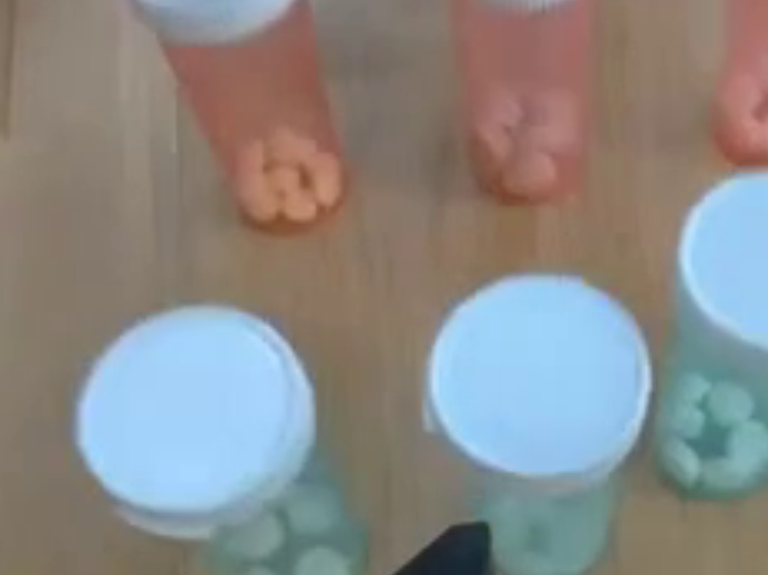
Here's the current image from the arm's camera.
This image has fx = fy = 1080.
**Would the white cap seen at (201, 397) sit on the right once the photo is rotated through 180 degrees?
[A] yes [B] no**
[A]

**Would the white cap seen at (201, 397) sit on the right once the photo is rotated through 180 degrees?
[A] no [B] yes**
[B]

